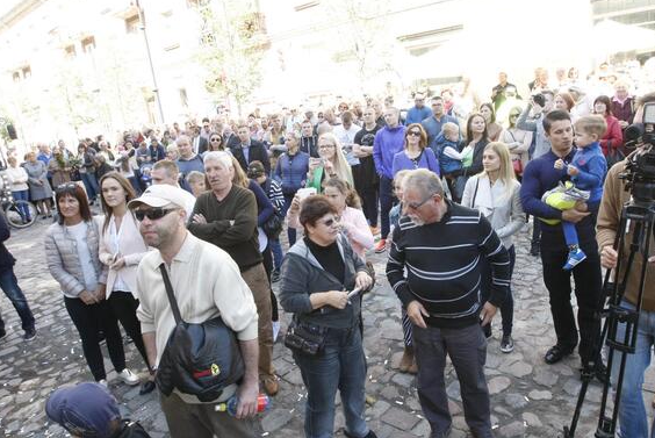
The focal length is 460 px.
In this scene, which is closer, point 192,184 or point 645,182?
point 645,182

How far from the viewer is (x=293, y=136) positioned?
7461 millimetres

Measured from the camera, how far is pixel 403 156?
245 inches

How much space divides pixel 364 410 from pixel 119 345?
8.43ft

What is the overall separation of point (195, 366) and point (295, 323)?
2.83 ft

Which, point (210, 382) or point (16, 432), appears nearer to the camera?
point (210, 382)

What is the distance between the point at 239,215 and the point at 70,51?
4491 centimetres

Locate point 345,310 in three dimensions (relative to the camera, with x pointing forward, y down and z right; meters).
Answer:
(2.98, 0.59, 0.12)

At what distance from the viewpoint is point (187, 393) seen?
7.54 ft

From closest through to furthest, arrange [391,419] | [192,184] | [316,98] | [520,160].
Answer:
[391,419]
[192,184]
[520,160]
[316,98]

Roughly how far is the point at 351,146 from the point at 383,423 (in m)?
6.36

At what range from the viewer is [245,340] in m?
2.44

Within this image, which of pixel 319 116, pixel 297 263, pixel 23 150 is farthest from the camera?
pixel 23 150

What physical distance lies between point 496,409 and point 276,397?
1794 mm

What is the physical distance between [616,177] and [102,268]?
417 cm

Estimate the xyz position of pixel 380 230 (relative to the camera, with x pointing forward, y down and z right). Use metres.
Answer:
(8.27, 0.21, 0.95)

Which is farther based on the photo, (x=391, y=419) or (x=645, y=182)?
(x=391, y=419)

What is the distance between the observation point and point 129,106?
97.1ft

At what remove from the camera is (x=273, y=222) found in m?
5.05

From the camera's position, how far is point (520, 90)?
15.5 m

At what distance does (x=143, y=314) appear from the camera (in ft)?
8.64

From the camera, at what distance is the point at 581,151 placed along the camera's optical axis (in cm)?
366

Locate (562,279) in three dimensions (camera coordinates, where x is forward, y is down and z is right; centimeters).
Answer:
(368, 49, 190)
